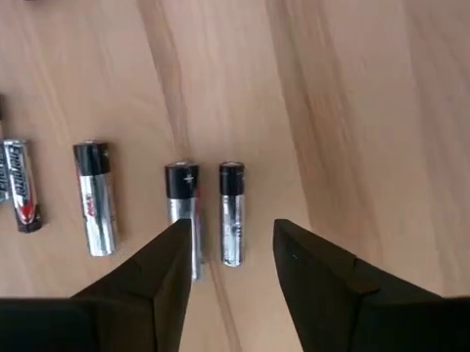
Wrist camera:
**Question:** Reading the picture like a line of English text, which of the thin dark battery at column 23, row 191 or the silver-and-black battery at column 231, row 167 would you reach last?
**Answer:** the silver-and-black battery

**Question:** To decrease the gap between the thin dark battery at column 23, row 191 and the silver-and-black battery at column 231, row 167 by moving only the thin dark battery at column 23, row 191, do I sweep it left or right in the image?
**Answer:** right

